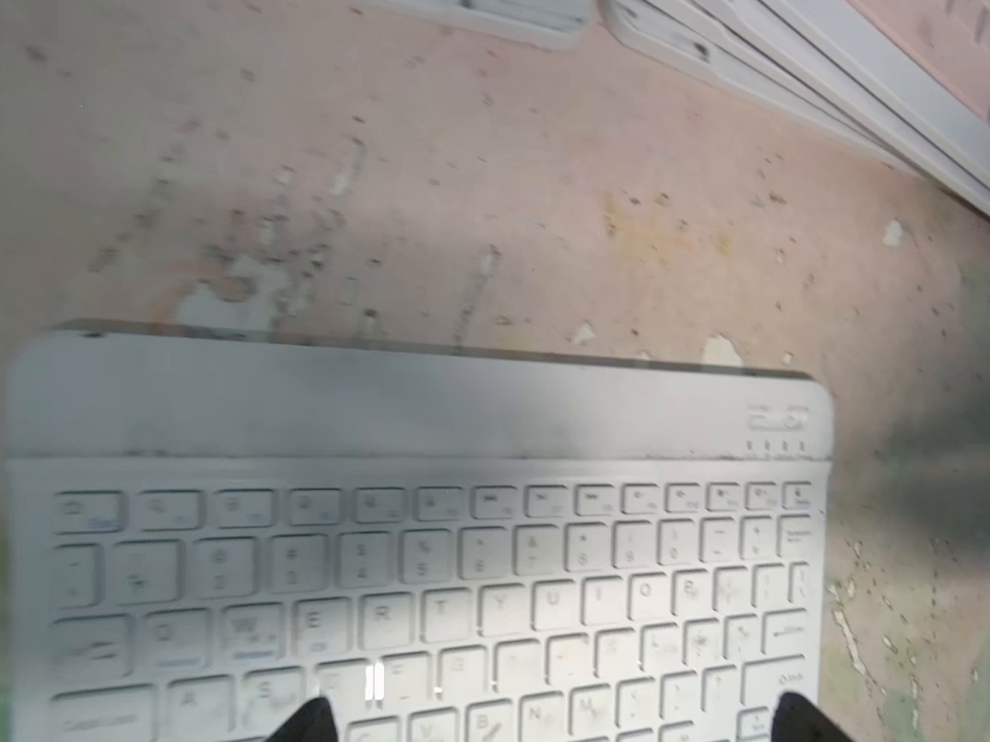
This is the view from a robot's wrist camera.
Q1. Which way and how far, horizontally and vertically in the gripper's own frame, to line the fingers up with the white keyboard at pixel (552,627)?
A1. It's 0.002 m to the left and 0.045 m down in the gripper's frame.

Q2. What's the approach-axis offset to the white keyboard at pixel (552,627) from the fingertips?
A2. Something like 0.051 m.

